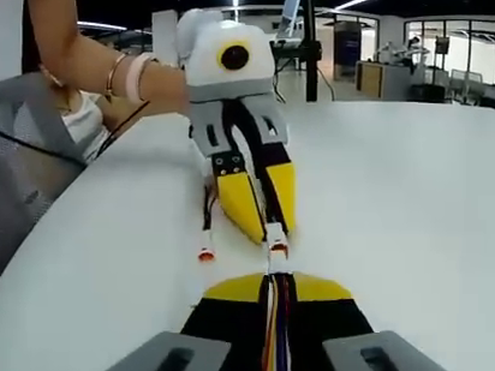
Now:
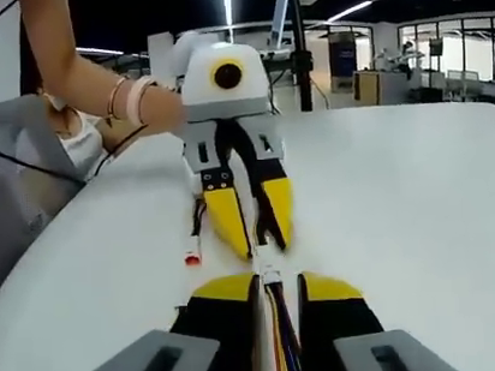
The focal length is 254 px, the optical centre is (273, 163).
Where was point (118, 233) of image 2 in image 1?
[124, 219]
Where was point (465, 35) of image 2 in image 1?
[472, 36]
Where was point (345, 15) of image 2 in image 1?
[352, 4]
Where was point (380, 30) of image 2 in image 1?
[386, 23]
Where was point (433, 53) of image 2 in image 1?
[438, 51]
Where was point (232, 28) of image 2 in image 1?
[238, 9]
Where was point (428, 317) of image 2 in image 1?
[429, 318]
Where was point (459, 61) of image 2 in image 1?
[464, 62]
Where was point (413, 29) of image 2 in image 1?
[420, 25]
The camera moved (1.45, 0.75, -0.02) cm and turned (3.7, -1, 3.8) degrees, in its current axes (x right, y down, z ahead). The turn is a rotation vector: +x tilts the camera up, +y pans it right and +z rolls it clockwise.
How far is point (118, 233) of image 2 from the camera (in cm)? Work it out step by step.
Same point in image 1: (124, 219)
Lens distortion: too large to triangulate
Estimated depth ≈ 18.6 cm
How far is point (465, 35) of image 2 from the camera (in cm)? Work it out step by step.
Same point in image 1: (472, 36)
Lens distortion: too large to triangulate
Estimated depth ≈ 385.8 cm
